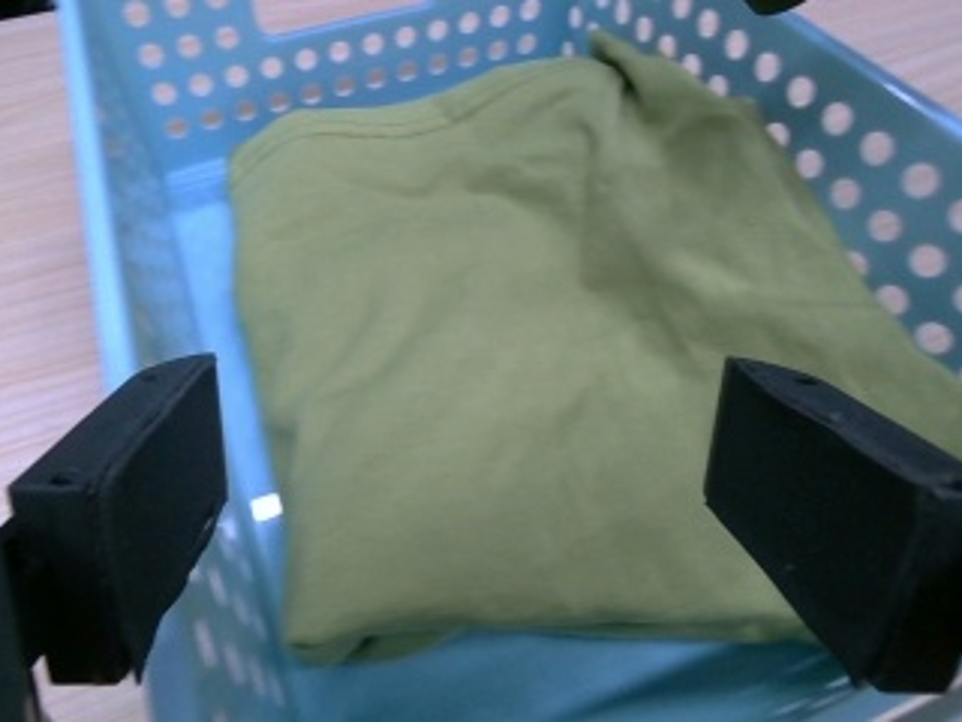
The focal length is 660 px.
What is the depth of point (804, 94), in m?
0.20
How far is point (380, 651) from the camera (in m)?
0.17
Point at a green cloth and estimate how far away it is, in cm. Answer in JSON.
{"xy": [539, 236], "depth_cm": 23.1}
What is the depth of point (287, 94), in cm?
28.4
